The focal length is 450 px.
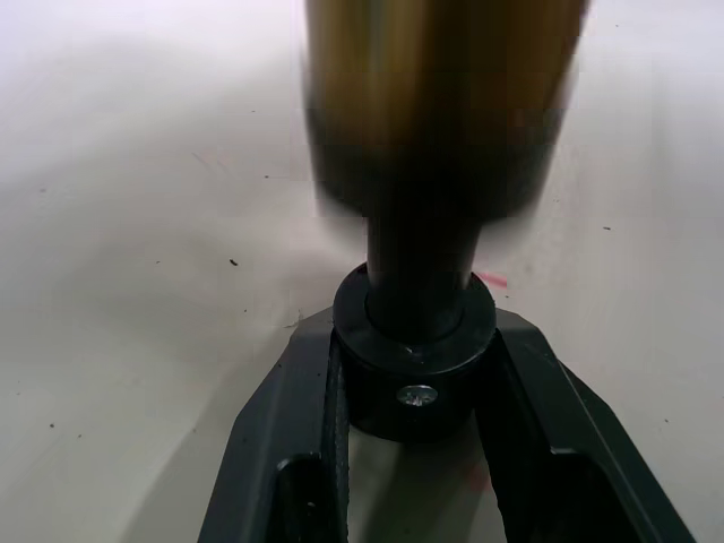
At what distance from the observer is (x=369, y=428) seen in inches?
3.32

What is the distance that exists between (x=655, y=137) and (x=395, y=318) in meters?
0.154

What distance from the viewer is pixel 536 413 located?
0.203ft

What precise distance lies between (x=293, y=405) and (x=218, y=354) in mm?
43

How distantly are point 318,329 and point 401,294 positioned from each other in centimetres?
1.8

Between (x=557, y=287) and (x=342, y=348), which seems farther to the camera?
(x=557, y=287)

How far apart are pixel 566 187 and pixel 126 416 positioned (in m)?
0.137

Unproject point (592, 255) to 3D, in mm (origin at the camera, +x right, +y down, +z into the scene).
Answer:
(63, -4, 122)

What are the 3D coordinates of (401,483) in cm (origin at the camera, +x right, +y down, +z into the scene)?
(0.8, 4.0, 8.4)

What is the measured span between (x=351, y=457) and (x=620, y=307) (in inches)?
2.96

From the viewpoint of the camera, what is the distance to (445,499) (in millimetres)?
82

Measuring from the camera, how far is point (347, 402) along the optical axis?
0.081 meters

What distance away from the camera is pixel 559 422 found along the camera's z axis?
0.201 ft

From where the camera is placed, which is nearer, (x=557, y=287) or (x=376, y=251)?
(x=376, y=251)

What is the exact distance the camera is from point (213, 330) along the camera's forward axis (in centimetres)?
10.4

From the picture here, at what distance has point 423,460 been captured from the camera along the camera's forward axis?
0.086m

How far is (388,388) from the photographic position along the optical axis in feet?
0.238

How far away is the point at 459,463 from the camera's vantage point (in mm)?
86

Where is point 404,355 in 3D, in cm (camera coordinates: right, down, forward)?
(0.7, 1.4, 7.2)

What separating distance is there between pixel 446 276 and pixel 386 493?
0.045 m

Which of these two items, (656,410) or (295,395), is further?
(656,410)
